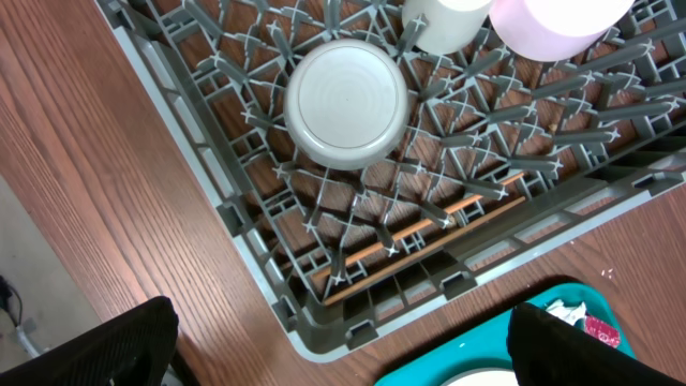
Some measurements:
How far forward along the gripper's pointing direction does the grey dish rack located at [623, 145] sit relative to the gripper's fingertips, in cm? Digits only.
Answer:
29.2
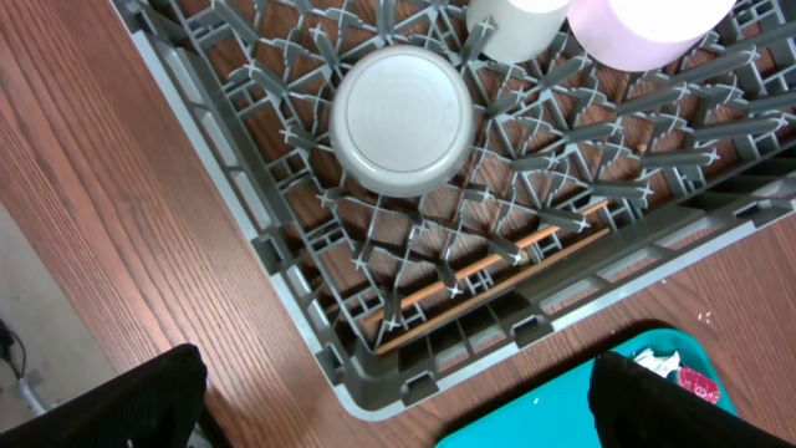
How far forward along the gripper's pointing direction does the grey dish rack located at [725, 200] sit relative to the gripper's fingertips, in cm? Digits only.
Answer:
23.3
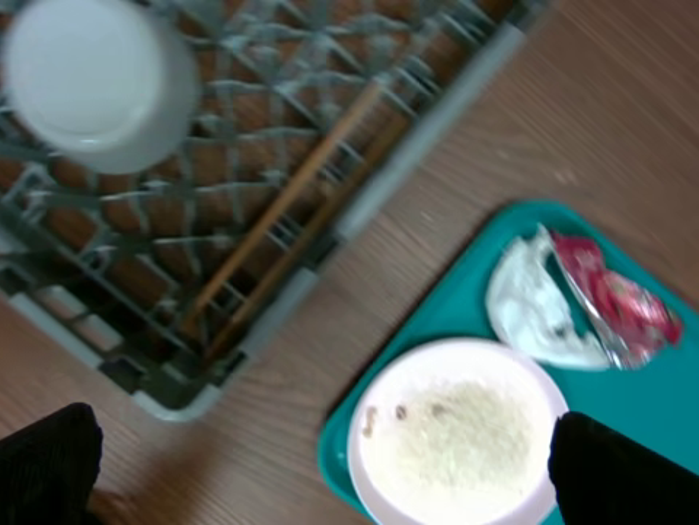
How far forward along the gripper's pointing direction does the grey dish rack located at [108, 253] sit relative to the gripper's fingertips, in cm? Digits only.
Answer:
26.7
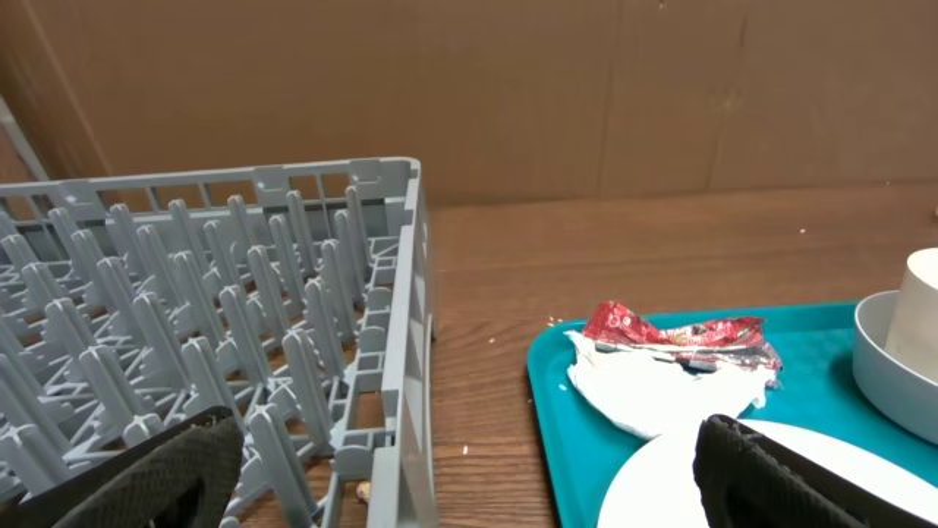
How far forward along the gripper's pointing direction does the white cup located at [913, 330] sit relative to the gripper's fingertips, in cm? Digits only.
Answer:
15.8
